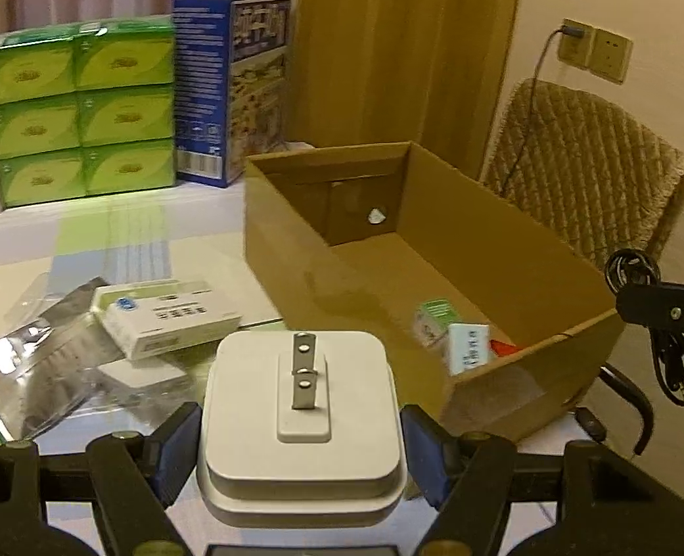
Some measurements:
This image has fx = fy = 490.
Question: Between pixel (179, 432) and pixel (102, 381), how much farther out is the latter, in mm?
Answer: The gap is 226 mm.

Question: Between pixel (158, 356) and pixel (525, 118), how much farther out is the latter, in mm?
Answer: The gap is 513 mm.

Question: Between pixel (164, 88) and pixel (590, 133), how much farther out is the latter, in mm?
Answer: The gap is 193 mm.

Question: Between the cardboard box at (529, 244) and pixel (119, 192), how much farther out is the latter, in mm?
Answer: The gap is 201 mm.

